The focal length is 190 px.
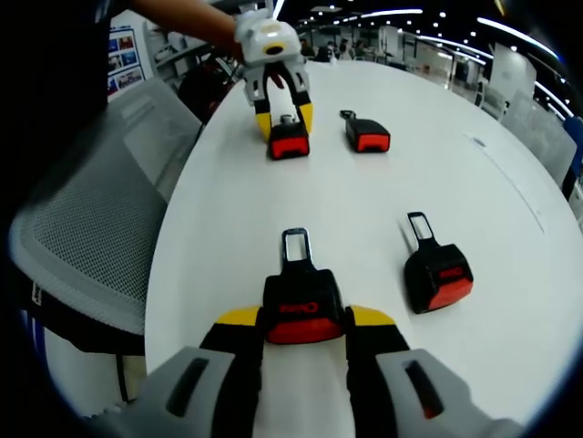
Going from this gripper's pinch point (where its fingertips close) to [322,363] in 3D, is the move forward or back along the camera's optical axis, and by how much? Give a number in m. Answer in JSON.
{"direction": "back", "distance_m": 0.023}

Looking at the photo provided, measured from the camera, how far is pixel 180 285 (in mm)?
145

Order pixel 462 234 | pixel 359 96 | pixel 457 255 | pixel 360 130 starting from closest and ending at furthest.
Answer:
pixel 457 255
pixel 462 234
pixel 360 130
pixel 359 96

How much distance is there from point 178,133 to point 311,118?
30.9 cm

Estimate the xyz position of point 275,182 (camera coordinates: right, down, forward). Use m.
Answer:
(-0.027, -0.045, 0.212)

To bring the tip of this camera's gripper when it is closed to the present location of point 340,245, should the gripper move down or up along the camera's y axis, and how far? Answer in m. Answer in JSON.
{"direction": "up", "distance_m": 0.042}

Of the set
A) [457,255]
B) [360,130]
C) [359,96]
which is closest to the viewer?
[457,255]

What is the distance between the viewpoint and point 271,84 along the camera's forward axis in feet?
1.882

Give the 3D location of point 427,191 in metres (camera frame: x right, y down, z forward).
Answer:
(0.150, -0.037, 0.186)

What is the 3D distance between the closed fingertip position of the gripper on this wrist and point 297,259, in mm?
43

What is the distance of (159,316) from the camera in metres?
0.125

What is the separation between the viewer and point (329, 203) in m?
0.186

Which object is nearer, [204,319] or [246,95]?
[204,319]

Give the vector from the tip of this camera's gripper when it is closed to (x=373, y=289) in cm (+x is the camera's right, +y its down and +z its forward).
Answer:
(5.2, -1.1, 0.5)

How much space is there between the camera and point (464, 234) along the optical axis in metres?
0.146

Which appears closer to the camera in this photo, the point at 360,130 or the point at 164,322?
the point at 164,322

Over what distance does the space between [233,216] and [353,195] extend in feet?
0.409

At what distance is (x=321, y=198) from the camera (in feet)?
0.626

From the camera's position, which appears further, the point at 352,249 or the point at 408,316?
the point at 352,249

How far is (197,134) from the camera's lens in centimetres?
37.3

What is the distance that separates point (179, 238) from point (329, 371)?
187mm

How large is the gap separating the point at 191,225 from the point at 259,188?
87 millimetres

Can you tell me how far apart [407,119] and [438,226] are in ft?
0.931

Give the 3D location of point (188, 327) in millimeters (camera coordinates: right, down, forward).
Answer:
(-91, 85, 121)

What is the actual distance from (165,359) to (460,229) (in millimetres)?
308

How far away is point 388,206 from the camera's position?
17.7cm

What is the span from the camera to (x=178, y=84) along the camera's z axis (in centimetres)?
172.7
